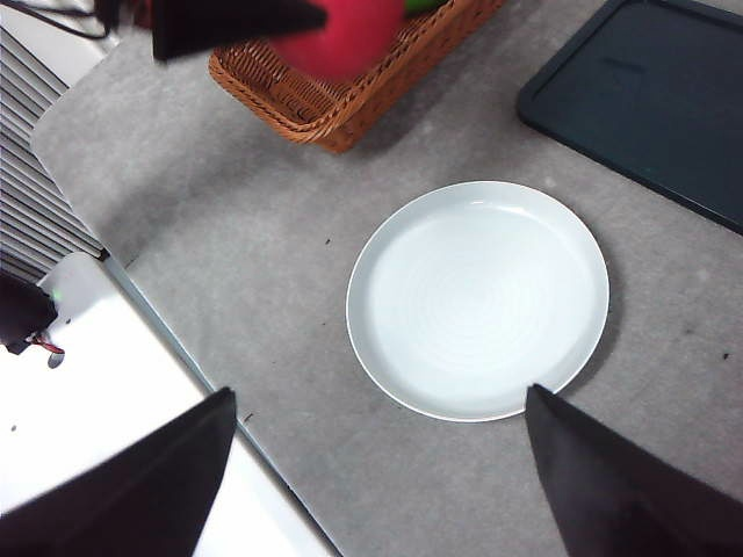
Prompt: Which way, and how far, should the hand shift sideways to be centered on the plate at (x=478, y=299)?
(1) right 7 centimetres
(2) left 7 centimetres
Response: 1

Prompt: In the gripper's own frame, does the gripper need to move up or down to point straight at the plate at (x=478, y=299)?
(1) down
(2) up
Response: 1

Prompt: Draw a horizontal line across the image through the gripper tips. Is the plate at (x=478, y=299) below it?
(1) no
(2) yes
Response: 1

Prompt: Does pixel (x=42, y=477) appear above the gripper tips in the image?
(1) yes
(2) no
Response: 2

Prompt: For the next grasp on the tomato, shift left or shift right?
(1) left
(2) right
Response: 1

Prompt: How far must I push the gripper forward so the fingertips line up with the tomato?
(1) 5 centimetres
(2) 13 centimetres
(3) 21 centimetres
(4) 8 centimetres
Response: 3

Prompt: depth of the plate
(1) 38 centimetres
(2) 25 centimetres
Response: 1

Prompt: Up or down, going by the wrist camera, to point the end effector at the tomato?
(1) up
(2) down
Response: 1

